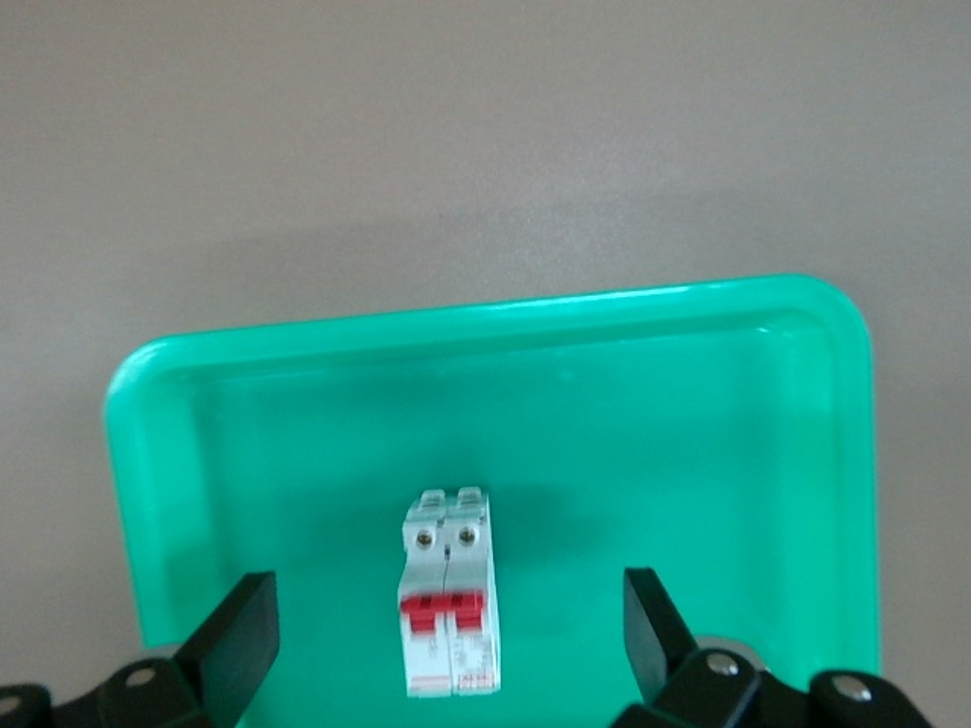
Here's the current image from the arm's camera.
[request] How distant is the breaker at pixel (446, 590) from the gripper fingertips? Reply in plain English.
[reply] The separation between the fingertips and the breaker at pixel (446, 590) measures 6.7 centimeters.
